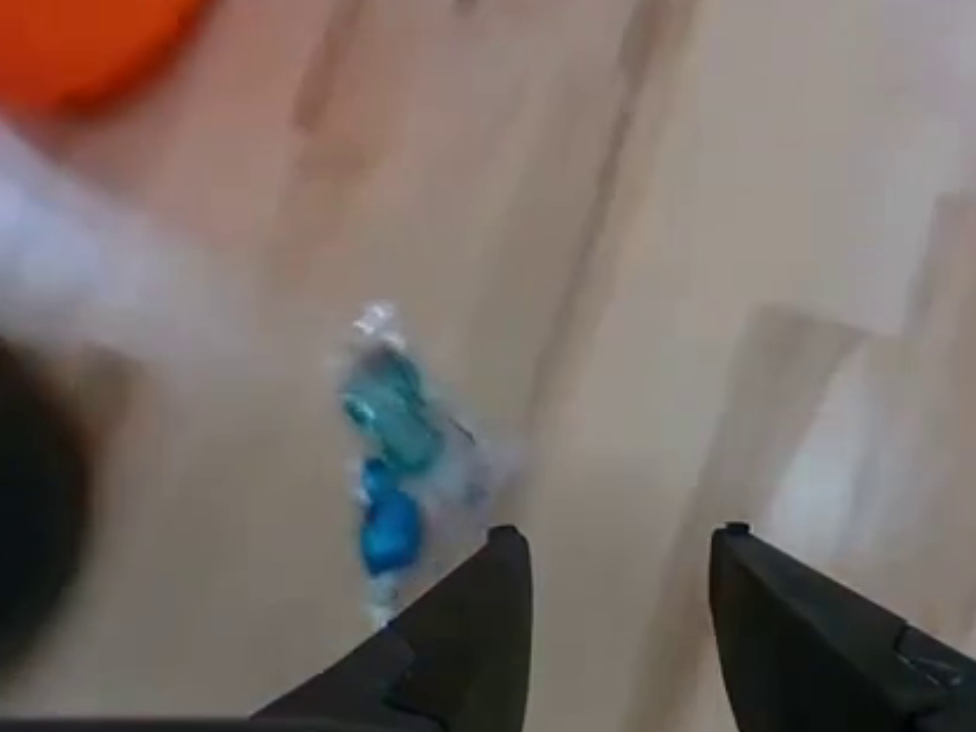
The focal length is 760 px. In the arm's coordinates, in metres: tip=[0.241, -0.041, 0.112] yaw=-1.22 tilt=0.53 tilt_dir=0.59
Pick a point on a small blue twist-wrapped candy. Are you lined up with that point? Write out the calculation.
Small blue twist-wrapped candy: at (377, 471)
Going straight down, the gripper lands at: (647, 557)
Offset right in the picture ≈ -0.085 m
Offset up in the picture ≈ 0.028 m
Picture right, in the arm's axes = (cos(yaw), sin(yaw)) = (cos(-1.22), sin(-1.22)) = (0.344, -0.939)
Picture up, in the arm's axes = (-sin(yaw), cos(yaw)) = (0.939, 0.344)
Move = offset right × picture right + offset up × picture up = -0.085 × (0.344, -0.939) + 0.028 × (0.939, 0.344) = (-0.003, 0.089) m
New position = tip + move = (0.241, -0.041) + (-0.003, 0.089) = (0.238, 0.048) m
Distance to move = √((-0.003)² + 0.089²) = 0.089 m
Lined up (within 0.02 m)? 0.089 ≥ 0.02, so no
